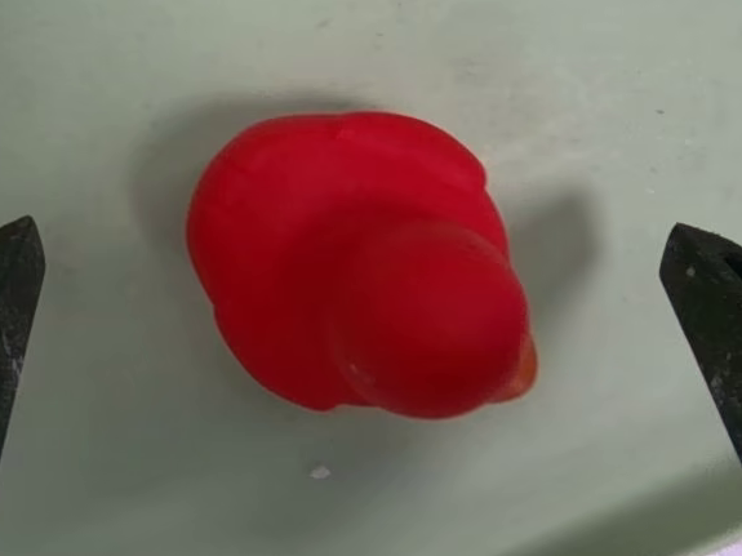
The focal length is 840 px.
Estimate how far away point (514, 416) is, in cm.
14.7
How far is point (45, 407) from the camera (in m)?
0.14
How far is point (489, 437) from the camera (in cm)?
14.8
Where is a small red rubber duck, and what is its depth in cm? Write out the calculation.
Location: (347, 230)
Endpoints: (308, 115), (399, 413)
Apparent span = √((399 − 308)² + (413 − 115)²) = 312 px
Real span ≈ 4.4 cm
Depth = focal length × real span / apparent span = 840 × 4.4 / 312 = 11.8 cm
